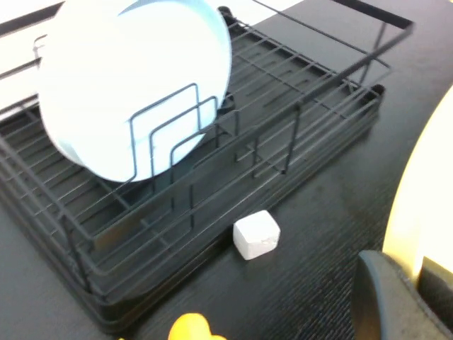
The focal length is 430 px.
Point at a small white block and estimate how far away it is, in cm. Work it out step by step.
Pixel: (256, 234)
Opposite edges: (234, 244), (278, 225)
Apparent span = sqrt((278 - 234)**2 + (244 - 225)**2) = 48 px
Real span ~ 4.8 cm
Depth = focal length * real span / apparent span = 430 * 4.8 / 48 = 43.0 cm
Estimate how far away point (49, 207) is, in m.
0.44
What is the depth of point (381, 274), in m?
0.10
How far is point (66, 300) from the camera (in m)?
0.39
